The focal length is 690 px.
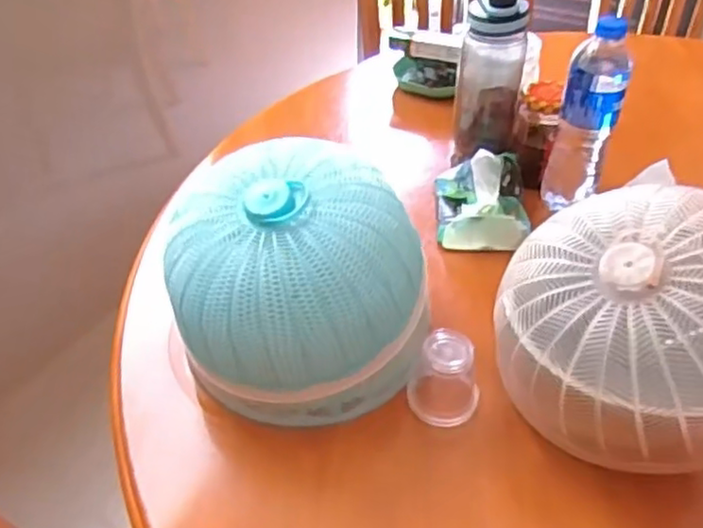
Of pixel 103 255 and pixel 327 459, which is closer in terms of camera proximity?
pixel 327 459

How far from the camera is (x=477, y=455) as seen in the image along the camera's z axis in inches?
24.44

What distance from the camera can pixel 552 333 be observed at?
1.808ft

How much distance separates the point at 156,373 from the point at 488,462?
33.1cm

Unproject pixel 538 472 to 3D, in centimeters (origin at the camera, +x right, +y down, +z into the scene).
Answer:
(16.3, 18.2, 61.0)

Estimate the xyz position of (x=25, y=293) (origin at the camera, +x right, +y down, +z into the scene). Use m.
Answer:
(-0.738, 0.067, 1.531)

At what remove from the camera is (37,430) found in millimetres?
1568

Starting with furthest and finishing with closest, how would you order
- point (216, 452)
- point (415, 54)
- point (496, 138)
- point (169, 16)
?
point (169, 16) > point (415, 54) > point (496, 138) > point (216, 452)

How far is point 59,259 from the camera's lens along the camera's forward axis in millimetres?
1582

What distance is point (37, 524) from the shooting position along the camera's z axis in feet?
5.07

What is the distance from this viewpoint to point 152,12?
2429 millimetres

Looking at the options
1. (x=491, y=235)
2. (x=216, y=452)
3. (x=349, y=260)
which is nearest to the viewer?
(x=349, y=260)

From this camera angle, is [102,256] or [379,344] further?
[102,256]

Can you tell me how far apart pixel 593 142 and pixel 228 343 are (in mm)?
454

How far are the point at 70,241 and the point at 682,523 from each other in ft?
4.64

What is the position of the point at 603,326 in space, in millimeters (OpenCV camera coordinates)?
(188, 47, 523)

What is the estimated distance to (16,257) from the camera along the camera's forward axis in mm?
1509

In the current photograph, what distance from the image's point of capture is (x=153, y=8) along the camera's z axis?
7.970ft

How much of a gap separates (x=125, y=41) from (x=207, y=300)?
1.76 m

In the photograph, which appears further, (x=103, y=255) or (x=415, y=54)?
(x=103, y=255)

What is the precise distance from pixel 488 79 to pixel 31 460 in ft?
4.34

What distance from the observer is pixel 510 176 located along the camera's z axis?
2.767ft

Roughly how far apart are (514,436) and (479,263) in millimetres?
214
